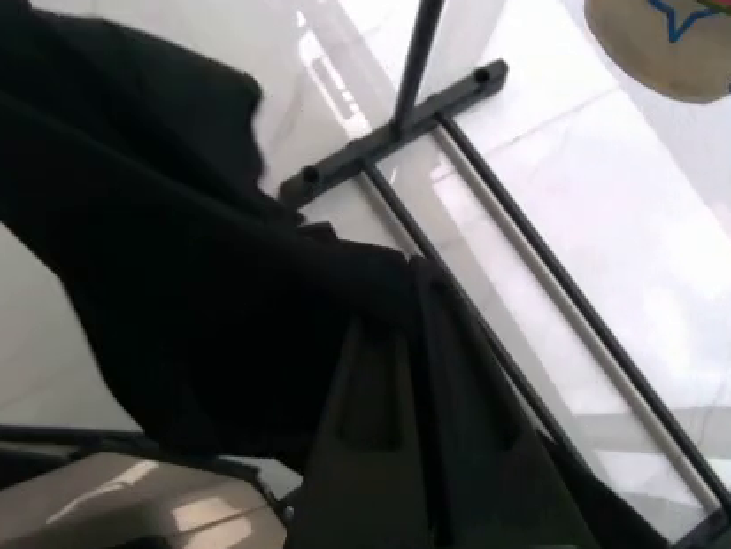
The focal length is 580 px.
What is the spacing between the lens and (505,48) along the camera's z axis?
96.6 cm

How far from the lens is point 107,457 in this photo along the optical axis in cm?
52.1

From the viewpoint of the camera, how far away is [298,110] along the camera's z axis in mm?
925

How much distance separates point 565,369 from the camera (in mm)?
843

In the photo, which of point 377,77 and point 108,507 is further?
point 377,77

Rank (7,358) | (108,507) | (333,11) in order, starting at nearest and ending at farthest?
(108,507), (7,358), (333,11)

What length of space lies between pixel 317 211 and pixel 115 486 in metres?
0.500

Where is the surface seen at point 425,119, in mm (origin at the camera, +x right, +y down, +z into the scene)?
(93, -244, 906)

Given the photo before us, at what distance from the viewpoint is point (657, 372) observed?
844mm

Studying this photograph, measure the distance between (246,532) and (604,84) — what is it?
86.9 centimetres

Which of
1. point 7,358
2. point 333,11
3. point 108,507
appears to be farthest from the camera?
point 333,11

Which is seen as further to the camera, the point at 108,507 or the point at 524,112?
the point at 524,112

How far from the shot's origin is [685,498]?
80.5cm

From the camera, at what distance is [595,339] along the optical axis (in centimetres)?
85.4

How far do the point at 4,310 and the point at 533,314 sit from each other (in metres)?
0.767

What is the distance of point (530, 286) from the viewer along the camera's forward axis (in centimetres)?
87.1

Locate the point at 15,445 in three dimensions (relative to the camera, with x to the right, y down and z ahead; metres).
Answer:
(-0.472, 0.230, 0.746)

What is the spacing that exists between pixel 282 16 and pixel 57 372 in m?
0.665

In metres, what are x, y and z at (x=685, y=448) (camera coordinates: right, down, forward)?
(0.452, 0.246, 0.805)

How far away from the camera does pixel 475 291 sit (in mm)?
864

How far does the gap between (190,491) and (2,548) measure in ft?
0.533

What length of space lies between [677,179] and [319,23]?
63.7cm
